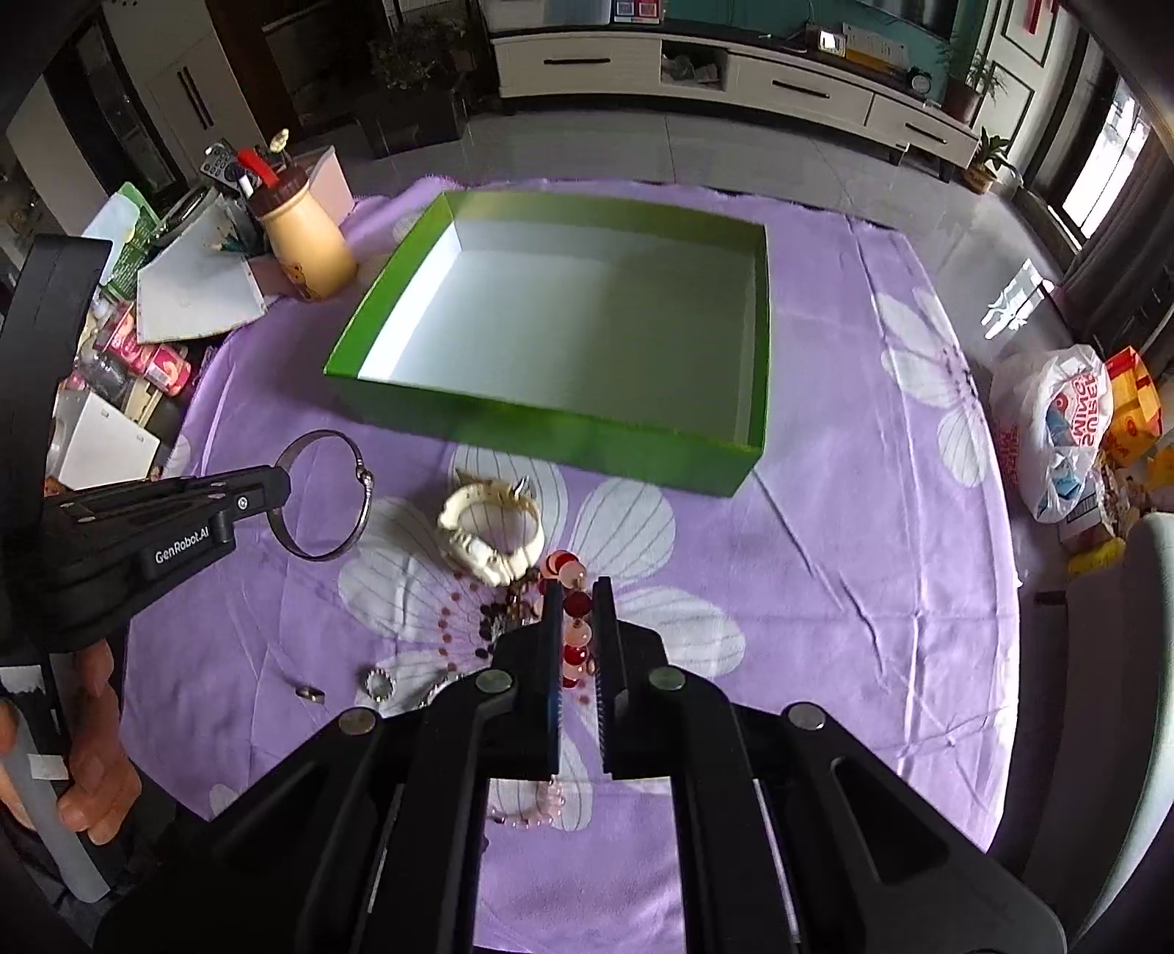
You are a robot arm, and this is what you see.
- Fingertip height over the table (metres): 0.140
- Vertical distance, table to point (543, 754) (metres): 0.203
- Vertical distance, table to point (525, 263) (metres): 0.000
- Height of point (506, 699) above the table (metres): 0.197
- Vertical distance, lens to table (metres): 0.274
